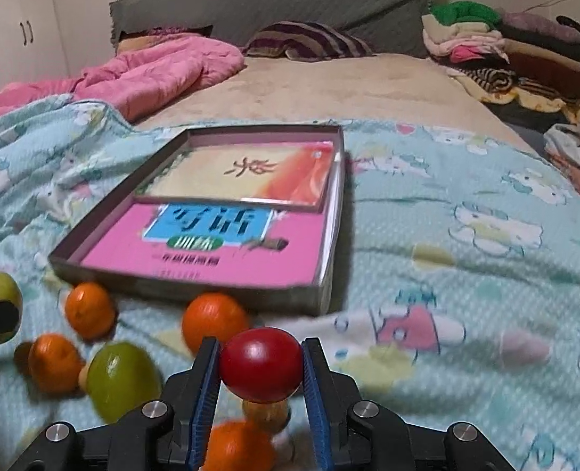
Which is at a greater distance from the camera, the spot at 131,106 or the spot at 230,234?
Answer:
the spot at 131,106
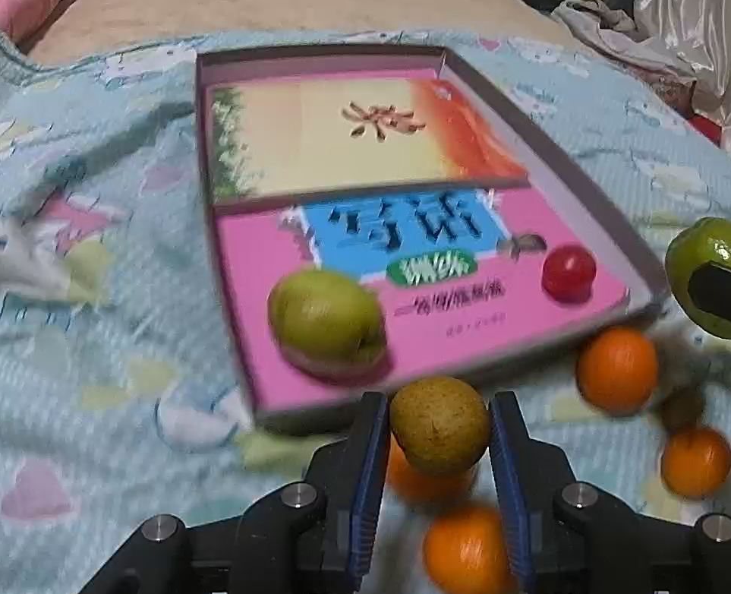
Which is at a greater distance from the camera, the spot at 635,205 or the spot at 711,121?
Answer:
the spot at 711,121
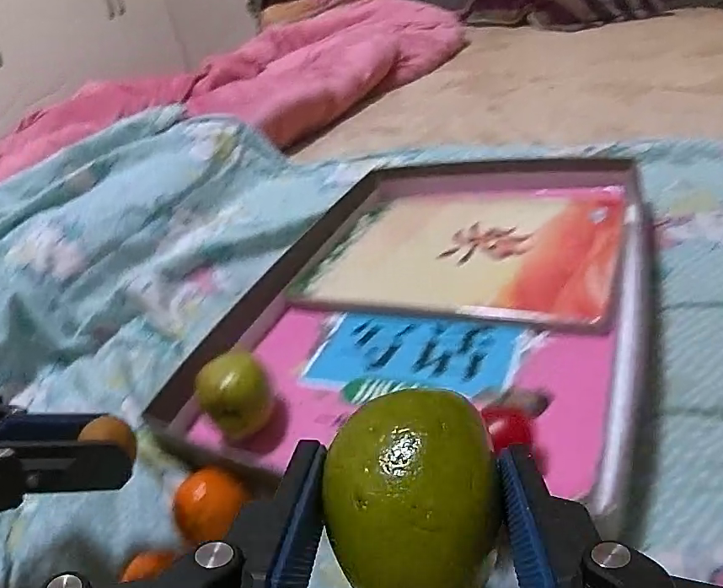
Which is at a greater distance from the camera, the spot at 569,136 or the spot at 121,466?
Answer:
the spot at 569,136
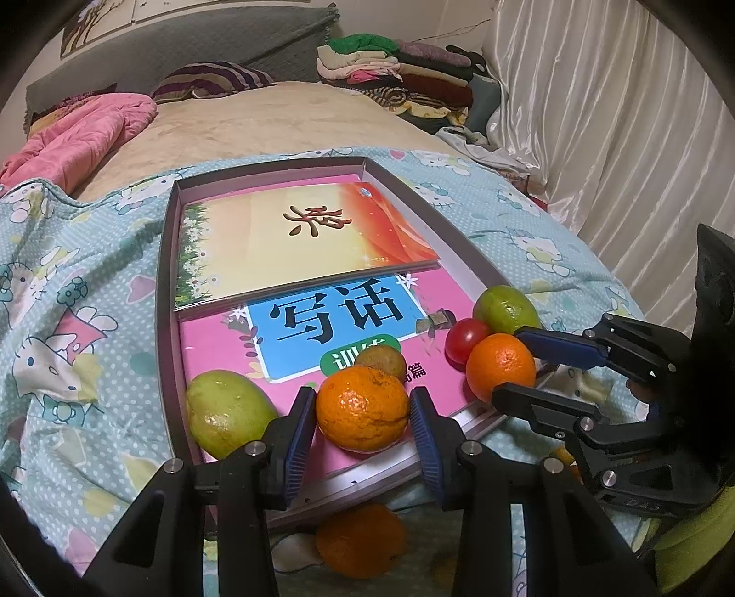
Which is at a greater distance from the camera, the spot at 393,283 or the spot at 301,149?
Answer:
the spot at 301,149
